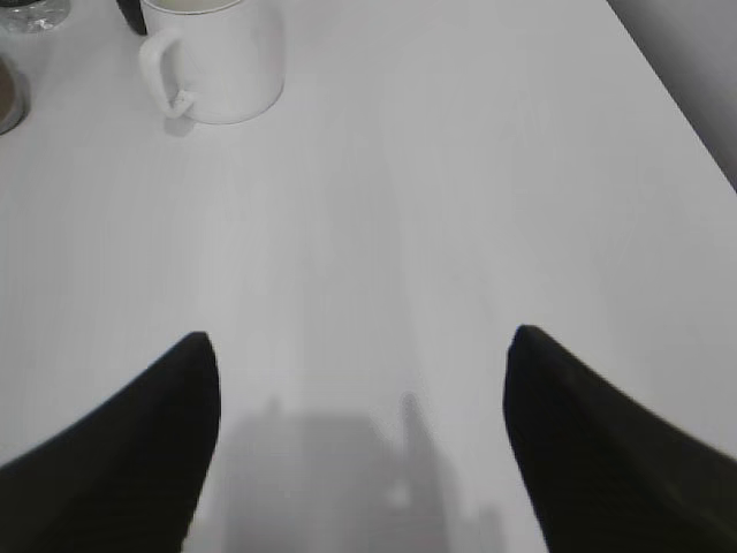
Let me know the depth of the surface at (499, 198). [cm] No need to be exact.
35
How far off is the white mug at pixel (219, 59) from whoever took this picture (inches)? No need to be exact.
13
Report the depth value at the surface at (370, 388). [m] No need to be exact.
0.28
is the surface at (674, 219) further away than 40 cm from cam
No.
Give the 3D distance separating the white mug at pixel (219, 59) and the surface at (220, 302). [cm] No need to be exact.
15
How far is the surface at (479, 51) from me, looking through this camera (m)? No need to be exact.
0.43
